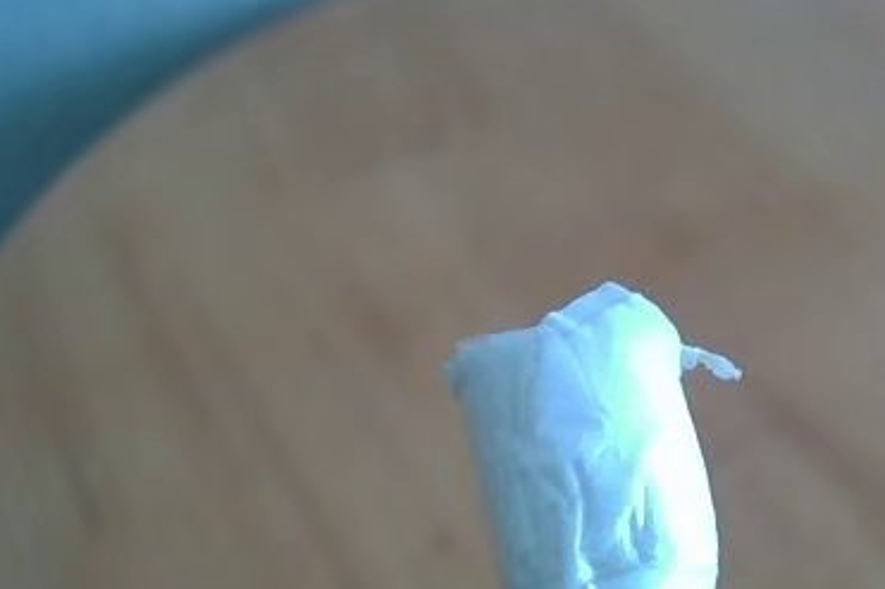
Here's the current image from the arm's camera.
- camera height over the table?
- 25.3 cm
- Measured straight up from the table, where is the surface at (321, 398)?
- 0.0 cm
